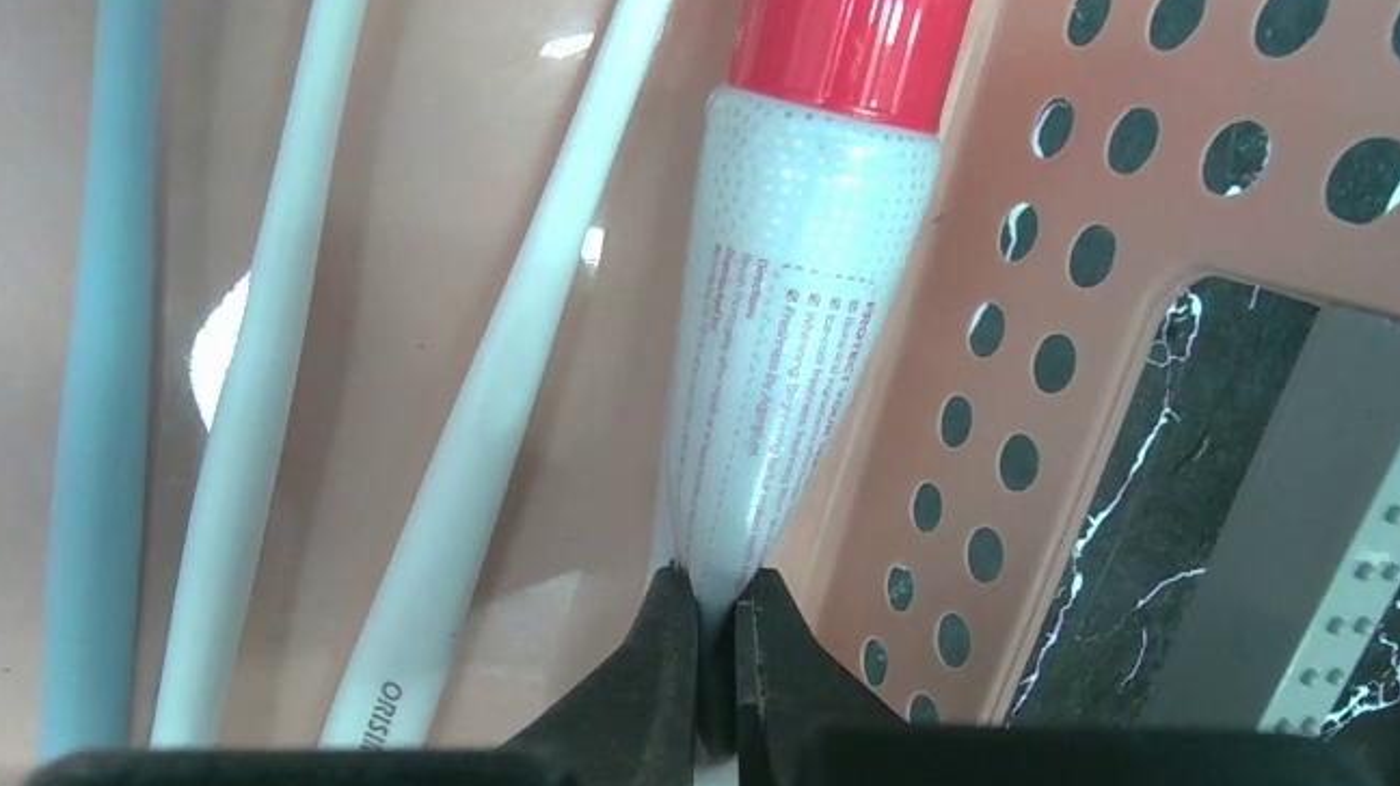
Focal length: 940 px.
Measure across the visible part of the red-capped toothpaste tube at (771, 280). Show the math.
Actual span ~ 2.6 cm
Edge pixels: (687, 263), (888, 304)
Span in the image = sqrt((888 - 687)**2 + (304 - 263)**2) = 205 px
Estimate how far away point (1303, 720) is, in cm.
9.9
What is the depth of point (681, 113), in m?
0.13
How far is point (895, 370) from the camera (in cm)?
15.6
